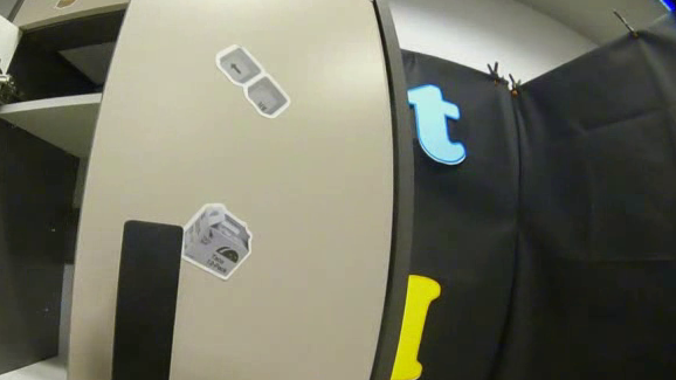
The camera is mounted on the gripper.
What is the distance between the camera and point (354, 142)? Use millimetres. ~320 millimetres
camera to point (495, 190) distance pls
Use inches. ~43.5 inches
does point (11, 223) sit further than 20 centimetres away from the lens Yes
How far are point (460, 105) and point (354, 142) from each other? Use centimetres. ~97.4 centimetres
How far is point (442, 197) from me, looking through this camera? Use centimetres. ~106.7 centimetres
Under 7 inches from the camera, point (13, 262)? No
